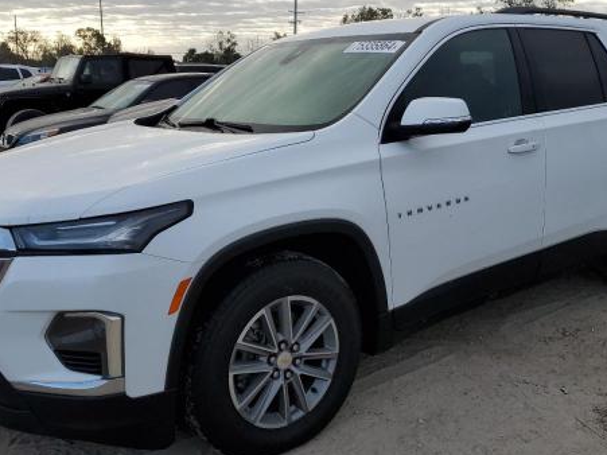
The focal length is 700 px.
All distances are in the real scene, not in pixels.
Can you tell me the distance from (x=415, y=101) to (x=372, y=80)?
1.00ft

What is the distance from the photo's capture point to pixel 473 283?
11.6 ft

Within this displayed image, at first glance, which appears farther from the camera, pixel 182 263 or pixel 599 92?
pixel 599 92

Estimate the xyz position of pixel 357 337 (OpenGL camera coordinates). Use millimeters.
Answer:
(238, -484, -3074)

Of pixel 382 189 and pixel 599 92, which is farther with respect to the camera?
pixel 599 92

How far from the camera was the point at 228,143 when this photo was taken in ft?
9.63

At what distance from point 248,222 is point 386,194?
73cm

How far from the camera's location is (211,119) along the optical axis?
3.59 metres

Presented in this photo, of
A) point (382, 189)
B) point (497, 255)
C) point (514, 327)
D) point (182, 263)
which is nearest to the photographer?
point (182, 263)

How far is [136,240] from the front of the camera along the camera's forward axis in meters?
2.41

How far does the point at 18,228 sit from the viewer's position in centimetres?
245

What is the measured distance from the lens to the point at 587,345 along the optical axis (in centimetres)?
403

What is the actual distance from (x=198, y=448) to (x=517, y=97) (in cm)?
242

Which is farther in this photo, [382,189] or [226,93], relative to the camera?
[226,93]

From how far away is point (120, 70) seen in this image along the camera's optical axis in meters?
13.1

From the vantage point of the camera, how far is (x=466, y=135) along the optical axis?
341 centimetres

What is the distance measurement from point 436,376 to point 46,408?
78.8 inches

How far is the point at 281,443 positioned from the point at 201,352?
606 millimetres

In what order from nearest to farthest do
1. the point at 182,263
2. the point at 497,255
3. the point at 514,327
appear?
the point at 182,263 < the point at 497,255 < the point at 514,327

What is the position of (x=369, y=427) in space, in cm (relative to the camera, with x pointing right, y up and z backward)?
(30, -91, -316)

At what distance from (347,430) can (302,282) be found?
791mm

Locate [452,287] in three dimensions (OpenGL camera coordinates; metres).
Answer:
(0.74, -0.30, -3.43)

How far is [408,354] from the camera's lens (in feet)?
12.9
